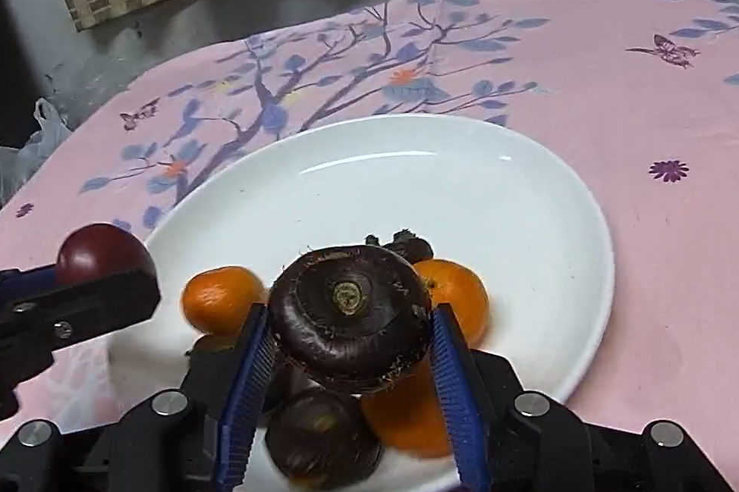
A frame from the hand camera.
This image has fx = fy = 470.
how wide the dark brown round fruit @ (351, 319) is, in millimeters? 40 mm
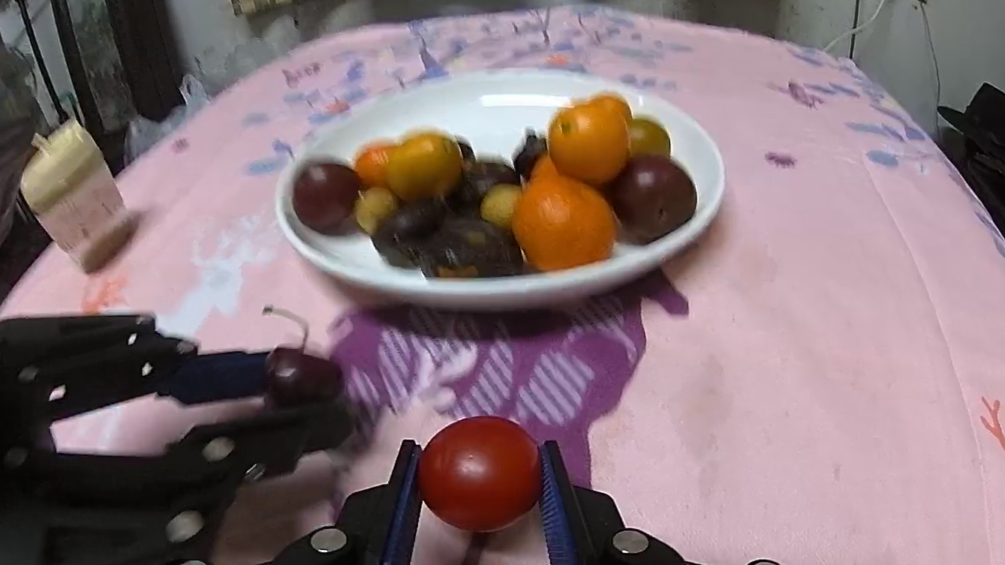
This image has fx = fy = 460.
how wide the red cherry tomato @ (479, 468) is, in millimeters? 30 mm
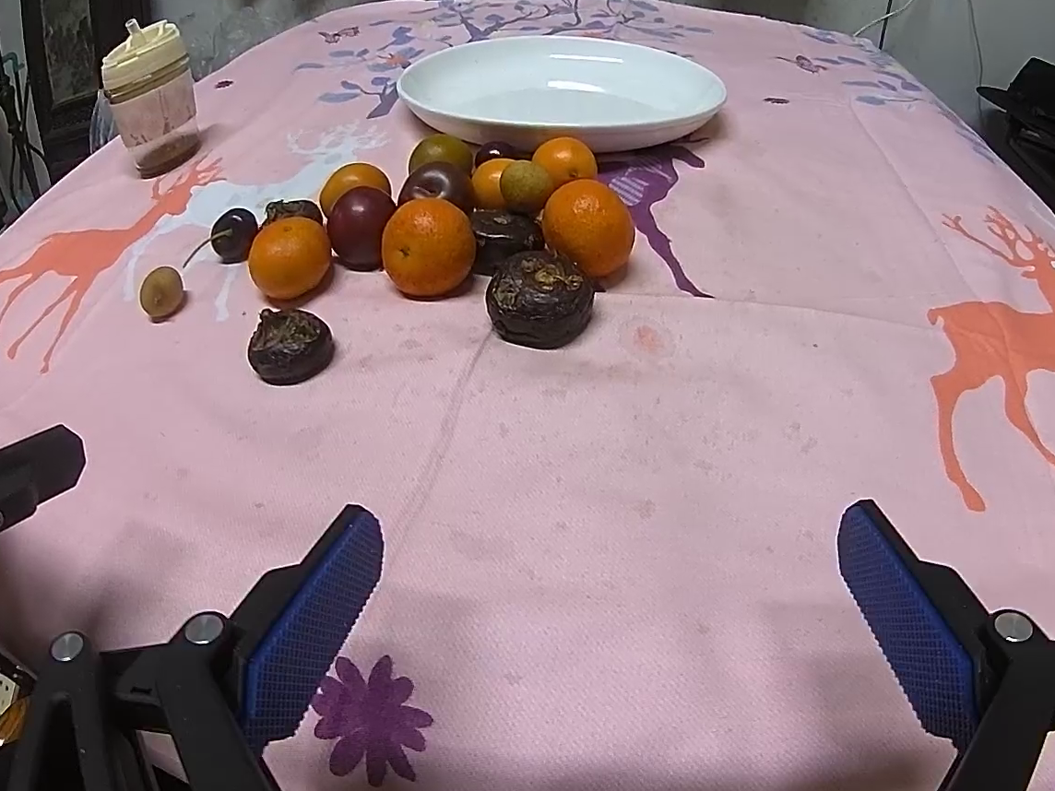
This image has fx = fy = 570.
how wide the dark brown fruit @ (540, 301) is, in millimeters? 43 mm
